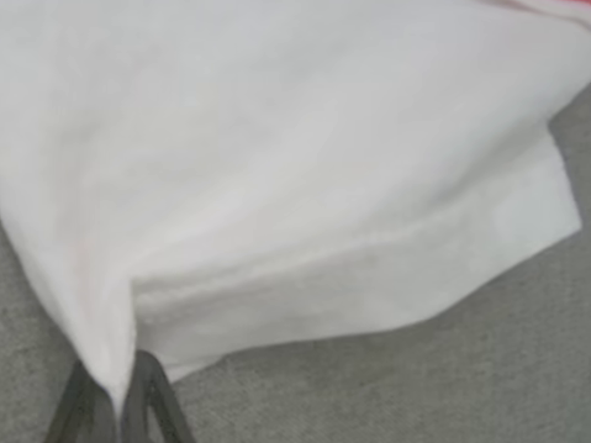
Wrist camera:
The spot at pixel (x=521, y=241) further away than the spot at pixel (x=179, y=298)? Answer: Yes
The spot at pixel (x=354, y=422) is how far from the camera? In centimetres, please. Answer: 12.6 centimeters
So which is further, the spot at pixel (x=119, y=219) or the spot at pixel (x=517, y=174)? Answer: The spot at pixel (x=517, y=174)
